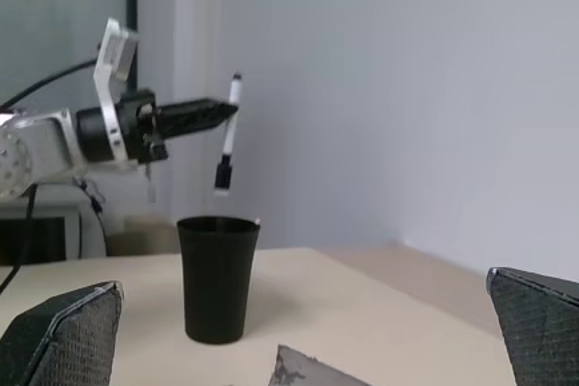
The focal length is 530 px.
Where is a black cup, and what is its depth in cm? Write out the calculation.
Location: (219, 314)
Edge pixels: (183, 280), (248, 280)
Apparent span = 248 - 183 = 65 px
Real span ≈ 6.2 cm
Depth = focal length * real span / apparent span = 530 * 6.2 / 65 = 50.6 cm
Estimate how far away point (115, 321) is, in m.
0.098
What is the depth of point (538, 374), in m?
0.084
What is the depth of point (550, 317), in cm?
8.1
